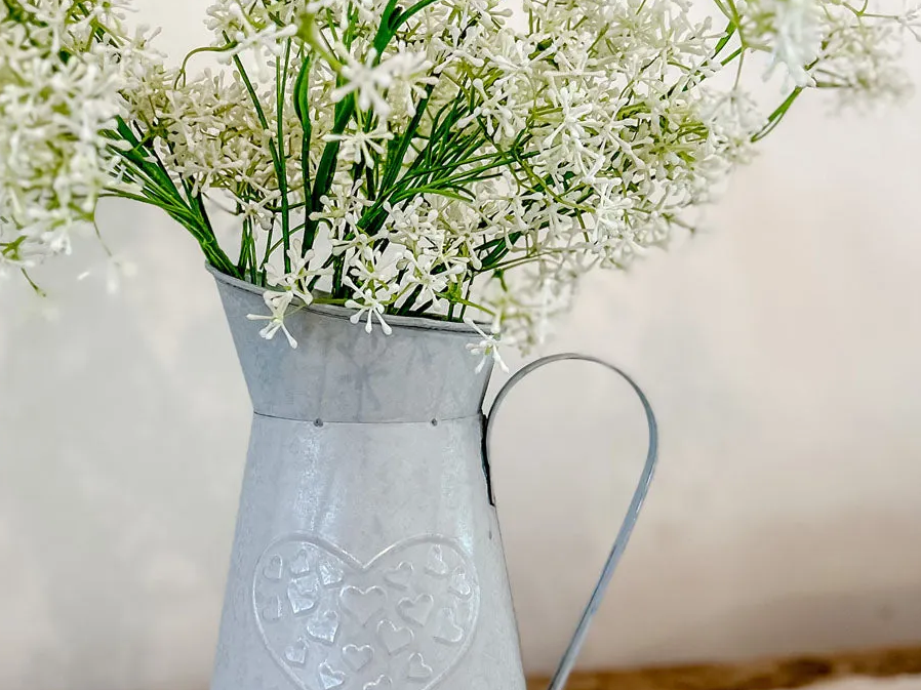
The curved handle loop — depth?
=> Approximately 72.6 cm
Would pixel (117, 438) be farther from the viewpoint than the jug rim? Reply YES or NO.
=> YES
Please determine whether pixel (371, 667) is closer to the camera than pixel (19, 119). Reply YES or NO.
=> NO
I want to know how far the galvanized metal pitcher is from the camera.
=> Approximately 65.8 cm
